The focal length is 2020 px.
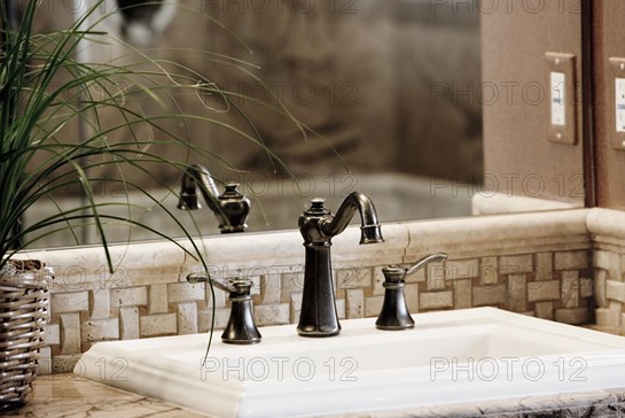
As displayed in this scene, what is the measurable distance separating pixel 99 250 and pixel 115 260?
4 cm

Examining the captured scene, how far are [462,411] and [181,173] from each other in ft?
2.63

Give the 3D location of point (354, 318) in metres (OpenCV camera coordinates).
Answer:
(0.07, 0.19, 3.49)

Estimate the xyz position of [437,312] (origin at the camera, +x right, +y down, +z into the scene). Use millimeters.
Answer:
(216, 180, 3498)

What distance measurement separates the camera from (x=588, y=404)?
2772 millimetres

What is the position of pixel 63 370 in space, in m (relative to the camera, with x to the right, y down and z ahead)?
(-0.40, 0.26, 3.23)

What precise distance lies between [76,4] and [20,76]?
0.50 metres

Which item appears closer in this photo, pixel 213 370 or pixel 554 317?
pixel 213 370

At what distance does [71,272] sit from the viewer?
318 cm

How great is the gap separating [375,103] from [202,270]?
1.43 ft

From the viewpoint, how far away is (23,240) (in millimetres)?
3185

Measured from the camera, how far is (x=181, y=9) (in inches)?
130

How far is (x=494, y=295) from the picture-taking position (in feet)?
12.0

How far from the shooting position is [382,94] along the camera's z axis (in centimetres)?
348

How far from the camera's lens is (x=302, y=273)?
342 cm

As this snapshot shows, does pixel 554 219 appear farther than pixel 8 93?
Yes

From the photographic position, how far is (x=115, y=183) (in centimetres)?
327

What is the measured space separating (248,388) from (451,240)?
98 centimetres

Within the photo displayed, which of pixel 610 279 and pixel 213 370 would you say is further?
pixel 610 279

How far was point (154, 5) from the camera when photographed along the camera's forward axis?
10.7 ft

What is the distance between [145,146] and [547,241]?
81cm
